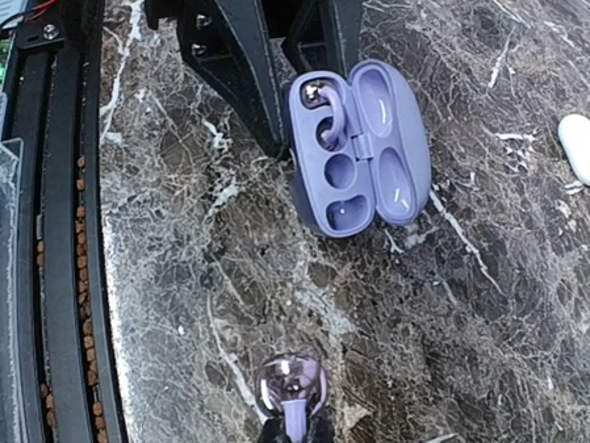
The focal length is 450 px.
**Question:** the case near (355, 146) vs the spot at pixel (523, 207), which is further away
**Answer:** The spot at pixel (523, 207)

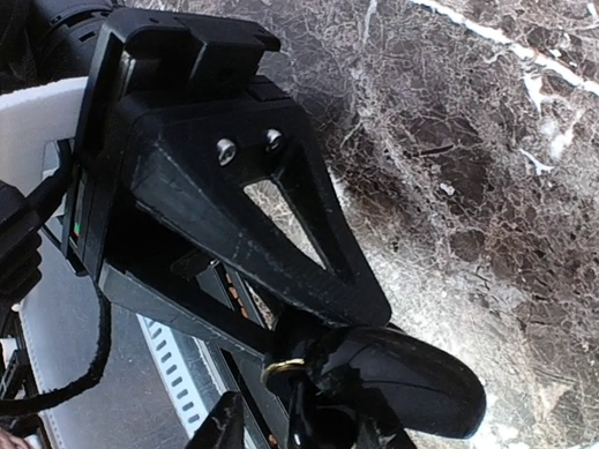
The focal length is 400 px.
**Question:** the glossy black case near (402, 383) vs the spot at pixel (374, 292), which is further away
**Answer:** The spot at pixel (374, 292)

